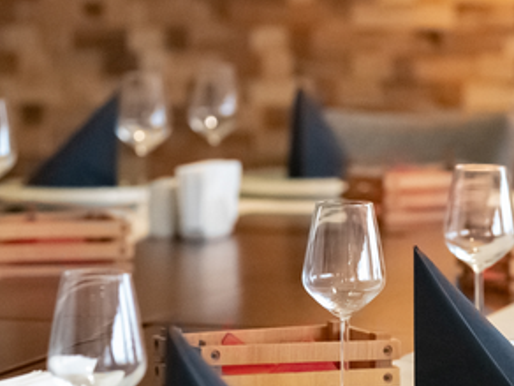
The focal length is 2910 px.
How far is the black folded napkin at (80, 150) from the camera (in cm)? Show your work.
Endpoints: (28, 184), (117, 96)
Physical size ~ 26.8 cm
Size in the image = sqrt((117 - 28)**2 + (184 - 96)**2) = 125 px
Depth = focal length * physical size / size in the image = 2910 * 26.8 / 125 = 623.9 cm
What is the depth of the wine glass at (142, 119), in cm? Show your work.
Endpoints: (143, 70), (142, 157)
Physical size ~ 19.8 cm
Size in the image = sqrt((143 - 142)**2 + (157 - 70)**2) = 87 px
Depth = focal length * physical size / size in the image = 2910 * 19.8 / 87 = 662.3 cm
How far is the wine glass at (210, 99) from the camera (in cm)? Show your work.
Endpoints: (224, 62), (210, 145)
Physical size ~ 20.1 cm
Size in the image = sqrt((224 - 210)**2 + (145 - 62)**2) = 84 px
Depth = focal length * physical size / size in the image = 2910 * 20.1 / 84 = 696.3 cm
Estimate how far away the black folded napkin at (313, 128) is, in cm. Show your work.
Endpoints: (302, 89), (302, 177)
Physical size ~ 21.2 cm
Size in the image = 177 - 89 = 88 px
Depth = focal length * physical size / size in the image = 2910 * 21.2 / 88 = 701.0 cm
